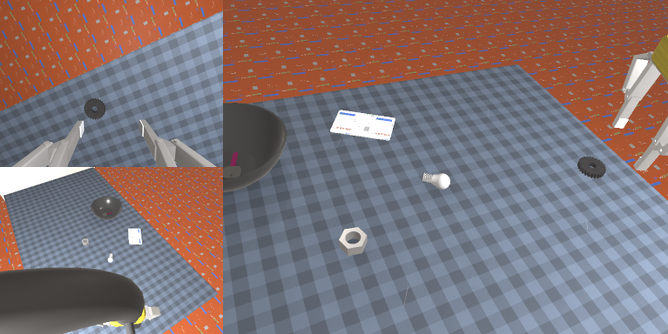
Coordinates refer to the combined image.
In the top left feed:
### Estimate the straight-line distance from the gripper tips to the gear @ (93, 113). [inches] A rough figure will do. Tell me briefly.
Distance from the claw tips to the gear @ (93, 113) is estimated at 3 in.

